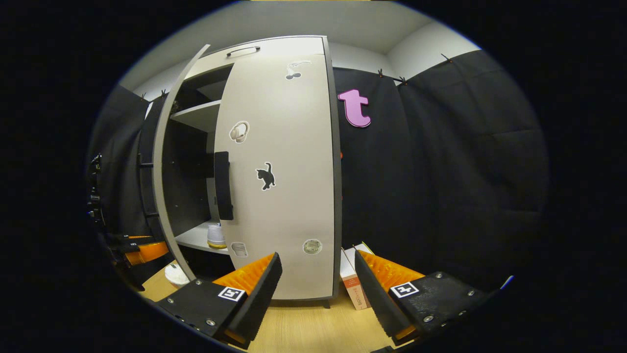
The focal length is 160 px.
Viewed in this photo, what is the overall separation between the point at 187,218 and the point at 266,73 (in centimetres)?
60.6

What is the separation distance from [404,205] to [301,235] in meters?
0.760

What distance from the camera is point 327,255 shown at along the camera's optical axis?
0.314 meters

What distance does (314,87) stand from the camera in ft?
0.956

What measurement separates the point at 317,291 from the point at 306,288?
0.038 m

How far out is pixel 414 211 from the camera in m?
0.810

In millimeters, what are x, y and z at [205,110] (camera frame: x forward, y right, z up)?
(358, -343, 251)

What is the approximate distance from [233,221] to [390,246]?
0.921 m

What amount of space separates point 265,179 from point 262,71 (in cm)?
29.6

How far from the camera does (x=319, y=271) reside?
31.4 cm

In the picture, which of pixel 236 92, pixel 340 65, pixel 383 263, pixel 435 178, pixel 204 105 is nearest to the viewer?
pixel 383 263

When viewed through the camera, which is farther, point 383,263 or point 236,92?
point 236,92

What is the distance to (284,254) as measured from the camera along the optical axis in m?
0.299

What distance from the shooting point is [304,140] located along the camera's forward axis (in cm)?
29.4

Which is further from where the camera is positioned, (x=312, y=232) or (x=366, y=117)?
(x=366, y=117)

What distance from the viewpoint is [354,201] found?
0.817 m

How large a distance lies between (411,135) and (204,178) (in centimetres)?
118.4

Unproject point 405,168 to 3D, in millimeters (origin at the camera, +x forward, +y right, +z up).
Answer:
(810, 538, 77)

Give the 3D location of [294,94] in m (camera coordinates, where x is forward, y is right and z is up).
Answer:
(0.286, -0.043, 0.207)

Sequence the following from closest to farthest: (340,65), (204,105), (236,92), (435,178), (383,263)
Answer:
(383,263) < (236,92) < (204,105) < (435,178) < (340,65)

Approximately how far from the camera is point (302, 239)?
303 millimetres

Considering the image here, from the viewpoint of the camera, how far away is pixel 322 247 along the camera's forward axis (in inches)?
12.23

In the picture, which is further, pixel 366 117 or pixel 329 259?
pixel 366 117
